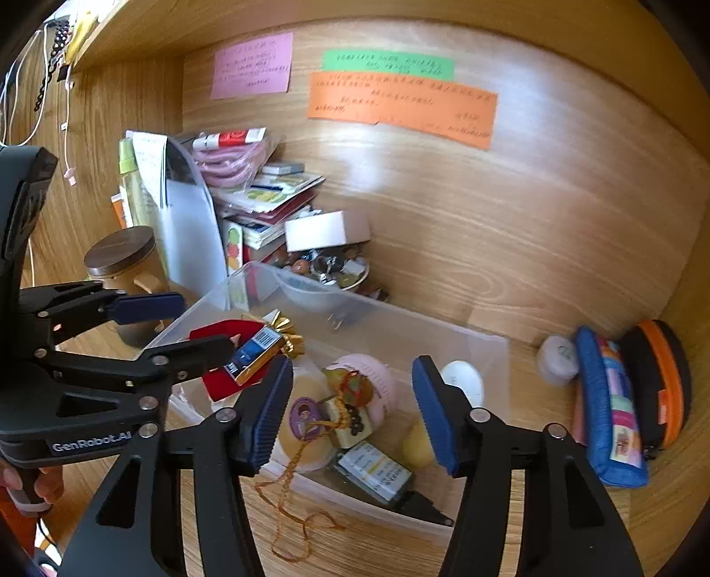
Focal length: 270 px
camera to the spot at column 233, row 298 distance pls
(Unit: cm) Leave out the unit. 25.3
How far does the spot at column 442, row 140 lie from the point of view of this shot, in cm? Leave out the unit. 23.8
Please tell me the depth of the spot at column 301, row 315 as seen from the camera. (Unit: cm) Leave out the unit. 29.7
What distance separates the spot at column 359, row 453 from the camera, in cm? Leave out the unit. 15.6
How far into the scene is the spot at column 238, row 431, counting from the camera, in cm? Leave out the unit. 7.1
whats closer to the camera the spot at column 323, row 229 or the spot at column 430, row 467 spot at column 430, row 467
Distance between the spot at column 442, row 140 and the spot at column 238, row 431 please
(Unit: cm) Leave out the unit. 29.0
